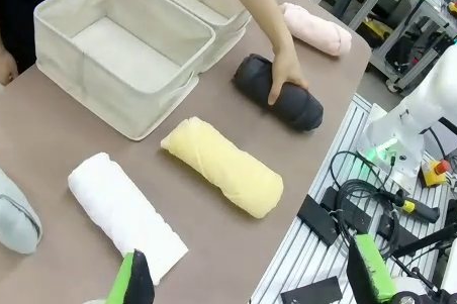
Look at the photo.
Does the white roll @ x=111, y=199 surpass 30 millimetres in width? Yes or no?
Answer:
Yes
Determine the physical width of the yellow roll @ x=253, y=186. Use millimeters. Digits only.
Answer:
73
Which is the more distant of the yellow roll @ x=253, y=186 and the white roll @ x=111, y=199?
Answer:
yellow roll
